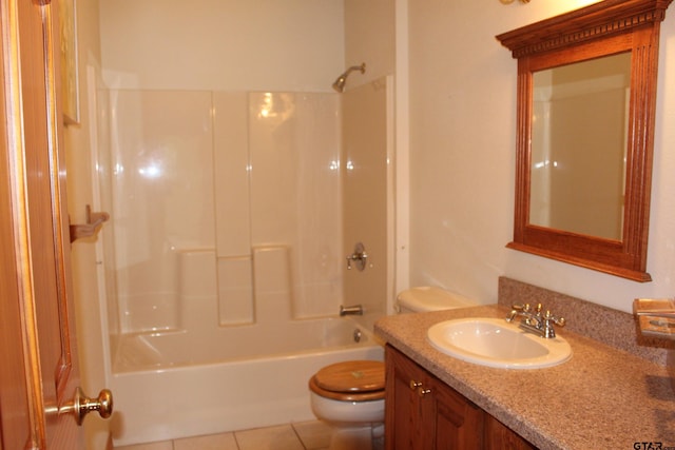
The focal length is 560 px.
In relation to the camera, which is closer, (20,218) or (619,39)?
(20,218)

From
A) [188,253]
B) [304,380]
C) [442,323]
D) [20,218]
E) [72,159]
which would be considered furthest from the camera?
[188,253]

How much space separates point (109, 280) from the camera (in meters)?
3.20

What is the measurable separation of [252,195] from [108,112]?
3.33ft

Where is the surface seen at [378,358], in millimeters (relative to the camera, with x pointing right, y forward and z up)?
(227, 3107, -749)

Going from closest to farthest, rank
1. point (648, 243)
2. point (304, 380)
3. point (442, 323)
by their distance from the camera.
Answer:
point (648, 243) → point (442, 323) → point (304, 380)

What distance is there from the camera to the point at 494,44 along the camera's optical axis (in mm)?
2158

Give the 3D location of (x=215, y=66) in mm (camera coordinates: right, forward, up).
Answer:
(-782, 3570, 1016)

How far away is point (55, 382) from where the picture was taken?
0.84 meters

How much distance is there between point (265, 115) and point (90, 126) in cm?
122

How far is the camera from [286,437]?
290 centimetres

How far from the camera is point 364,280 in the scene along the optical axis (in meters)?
3.45

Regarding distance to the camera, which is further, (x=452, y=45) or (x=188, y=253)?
(x=188, y=253)

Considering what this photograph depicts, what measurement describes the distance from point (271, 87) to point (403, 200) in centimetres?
135

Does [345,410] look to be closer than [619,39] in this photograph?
No

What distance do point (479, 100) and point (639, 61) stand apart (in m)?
0.79

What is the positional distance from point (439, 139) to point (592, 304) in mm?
1135

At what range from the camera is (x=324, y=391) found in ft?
7.86

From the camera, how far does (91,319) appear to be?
2.48 meters

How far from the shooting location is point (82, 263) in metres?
2.35

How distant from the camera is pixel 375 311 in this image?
3.27m

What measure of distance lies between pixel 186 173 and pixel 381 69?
141 centimetres

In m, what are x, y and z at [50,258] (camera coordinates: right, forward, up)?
(-0.44, 0.86, -0.05)
